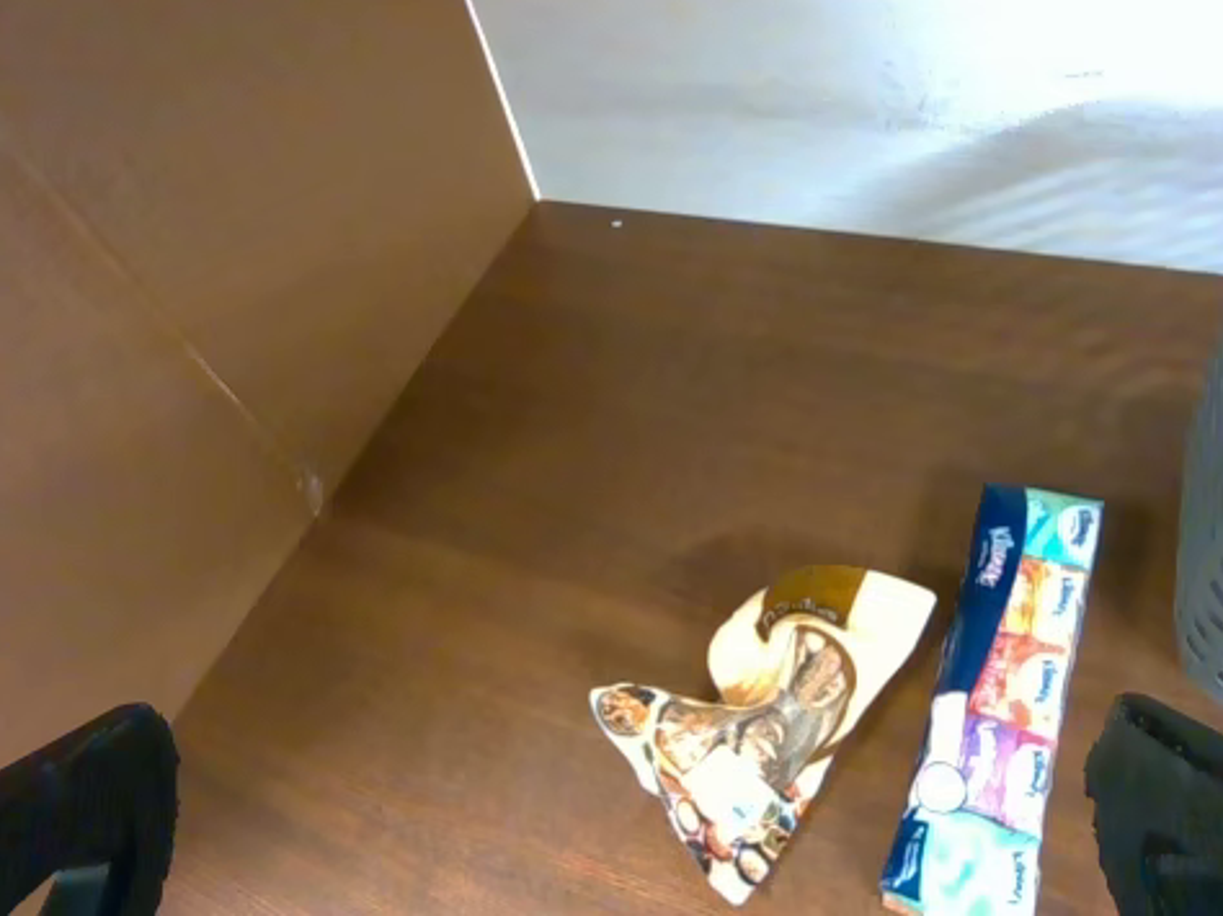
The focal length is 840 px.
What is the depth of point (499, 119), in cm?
84.3
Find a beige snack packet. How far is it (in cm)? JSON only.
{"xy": [811, 646], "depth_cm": 52.1}
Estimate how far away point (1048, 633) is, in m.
0.486
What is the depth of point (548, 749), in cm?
55.7
